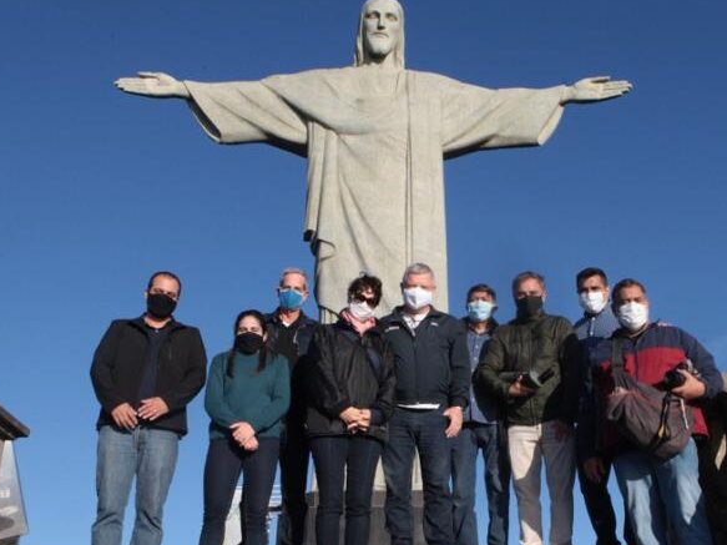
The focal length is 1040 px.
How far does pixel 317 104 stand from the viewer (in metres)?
10.5

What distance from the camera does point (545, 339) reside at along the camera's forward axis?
6.41 meters

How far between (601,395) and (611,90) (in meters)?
5.35

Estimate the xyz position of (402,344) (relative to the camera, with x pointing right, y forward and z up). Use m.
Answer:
(0.24, 6.47, -0.45)

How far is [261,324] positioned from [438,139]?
4.55 metres

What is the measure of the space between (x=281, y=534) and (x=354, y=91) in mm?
5097

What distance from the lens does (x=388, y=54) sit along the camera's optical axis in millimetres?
10730

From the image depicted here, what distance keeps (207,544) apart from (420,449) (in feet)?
4.67

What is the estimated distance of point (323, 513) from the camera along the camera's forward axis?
5.58 metres

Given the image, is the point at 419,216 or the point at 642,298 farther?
the point at 419,216

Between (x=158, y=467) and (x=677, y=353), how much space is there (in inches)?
115

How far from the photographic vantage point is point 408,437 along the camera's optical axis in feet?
20.6

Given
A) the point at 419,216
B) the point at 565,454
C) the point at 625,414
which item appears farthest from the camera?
the point at 419,216

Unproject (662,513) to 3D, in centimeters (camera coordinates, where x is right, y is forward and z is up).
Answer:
(154, 527, -124)

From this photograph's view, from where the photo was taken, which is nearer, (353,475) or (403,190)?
(353,475)

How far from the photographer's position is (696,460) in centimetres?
513

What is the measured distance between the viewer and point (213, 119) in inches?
410

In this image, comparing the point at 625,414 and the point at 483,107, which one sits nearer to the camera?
the point at 625,414

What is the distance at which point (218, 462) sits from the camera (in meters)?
5.85

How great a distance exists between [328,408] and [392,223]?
438 centimetres

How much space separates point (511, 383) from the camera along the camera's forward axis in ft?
20.5

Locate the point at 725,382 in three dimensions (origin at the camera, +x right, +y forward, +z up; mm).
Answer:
(1954, 5495, -593)

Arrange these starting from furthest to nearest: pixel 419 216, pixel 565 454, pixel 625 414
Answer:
pixel 419 216 > pixel 565 454 > pixel 625 414
